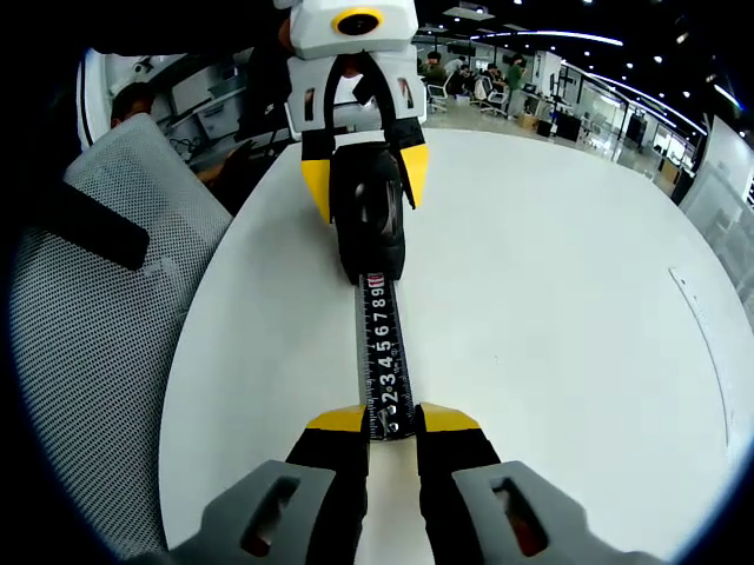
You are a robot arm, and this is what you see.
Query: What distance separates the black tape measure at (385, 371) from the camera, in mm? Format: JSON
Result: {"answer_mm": 130}
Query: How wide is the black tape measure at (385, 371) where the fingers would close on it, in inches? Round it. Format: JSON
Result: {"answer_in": 1}
